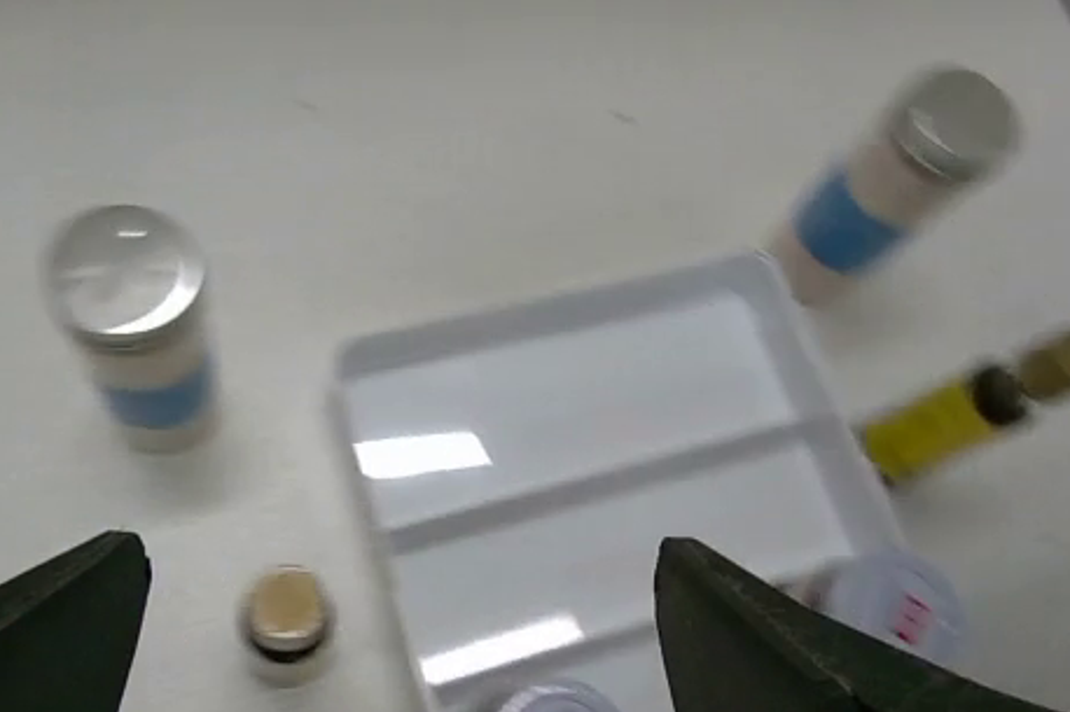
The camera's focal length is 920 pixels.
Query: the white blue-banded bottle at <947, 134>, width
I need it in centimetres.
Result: 5.2 cm
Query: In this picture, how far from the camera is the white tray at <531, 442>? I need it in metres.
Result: 0.511 m
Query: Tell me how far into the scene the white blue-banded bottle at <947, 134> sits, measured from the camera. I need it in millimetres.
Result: 435 mm
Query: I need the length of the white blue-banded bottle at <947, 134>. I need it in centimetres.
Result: 14.3 cm
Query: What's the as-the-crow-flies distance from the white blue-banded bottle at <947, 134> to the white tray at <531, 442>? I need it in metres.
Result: 0.253 m
